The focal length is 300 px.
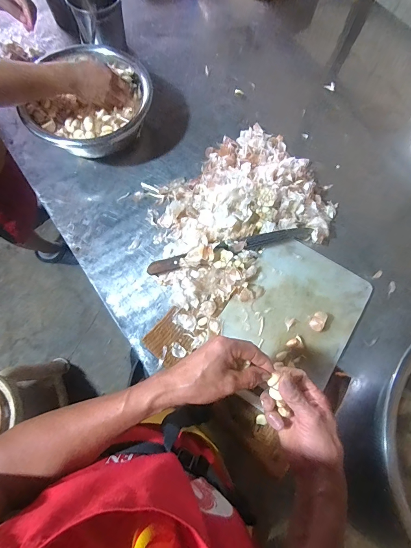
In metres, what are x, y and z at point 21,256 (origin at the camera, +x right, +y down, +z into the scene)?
(-0.880, -0.086, 1.452)

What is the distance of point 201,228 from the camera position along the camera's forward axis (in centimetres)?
66.0

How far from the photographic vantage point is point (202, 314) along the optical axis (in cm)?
61.4

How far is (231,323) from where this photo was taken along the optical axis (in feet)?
1.979

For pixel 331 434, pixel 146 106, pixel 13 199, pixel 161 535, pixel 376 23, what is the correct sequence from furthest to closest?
pixel 376 23 > pixel 13 199 > pixel 146 106 > pixel 331 434 > pixel 161 535

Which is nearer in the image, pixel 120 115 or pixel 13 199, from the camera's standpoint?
pixel 120 115

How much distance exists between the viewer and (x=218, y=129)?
0.779 m

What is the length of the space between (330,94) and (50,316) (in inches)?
53.75

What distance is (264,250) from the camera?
2.167 feet

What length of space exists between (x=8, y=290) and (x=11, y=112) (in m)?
0.894

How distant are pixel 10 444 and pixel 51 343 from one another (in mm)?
1116

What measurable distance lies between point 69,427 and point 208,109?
780 millimetres

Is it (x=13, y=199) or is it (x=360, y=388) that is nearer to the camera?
(x=360, y=388)

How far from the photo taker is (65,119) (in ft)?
2.202

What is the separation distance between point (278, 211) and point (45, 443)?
575 mm

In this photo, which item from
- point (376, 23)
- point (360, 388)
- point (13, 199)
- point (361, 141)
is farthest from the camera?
point (376, 23)

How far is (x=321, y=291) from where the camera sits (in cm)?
63.1

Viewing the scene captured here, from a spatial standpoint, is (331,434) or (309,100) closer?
(331,434)

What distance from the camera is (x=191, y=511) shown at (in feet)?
0.747

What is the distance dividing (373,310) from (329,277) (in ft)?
0.383

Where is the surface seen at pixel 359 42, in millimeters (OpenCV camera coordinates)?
(559, -841, 1106)

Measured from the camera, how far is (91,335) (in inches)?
53.50

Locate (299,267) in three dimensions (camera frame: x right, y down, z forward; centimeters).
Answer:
(20.1, -1.3, 64.8)
